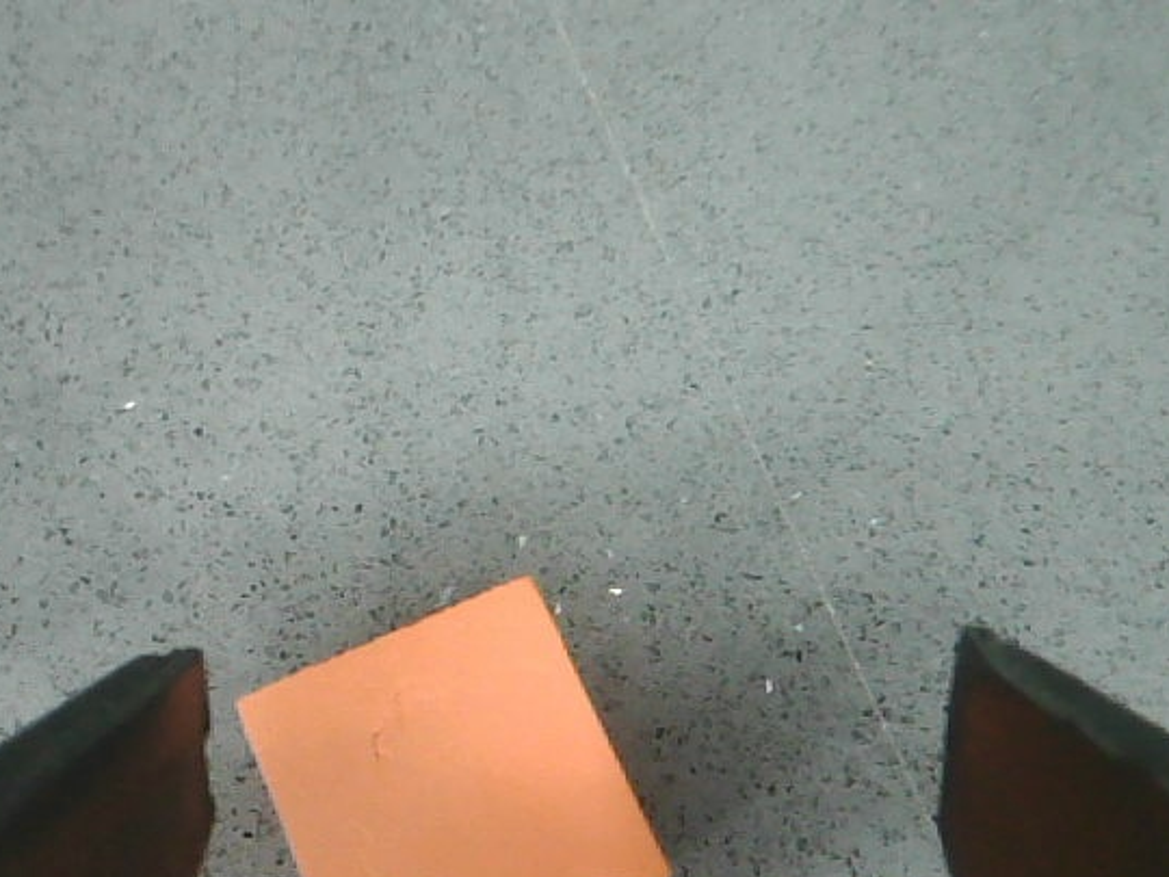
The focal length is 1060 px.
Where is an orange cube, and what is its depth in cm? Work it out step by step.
Pixel: (451, 802)
Opposite edges: (300, 874), (604, 732)
Span in the image = sqrt((604 - 300)^2 + (874 - 732)^2) = 336 px
True span: about 5.8 cm
Distance = focal length * true span / span in the image = 1060 * 5.8 / 336 = 18.3 cm
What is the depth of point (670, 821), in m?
0.250
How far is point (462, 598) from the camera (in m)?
0.266
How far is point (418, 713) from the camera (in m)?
0.194
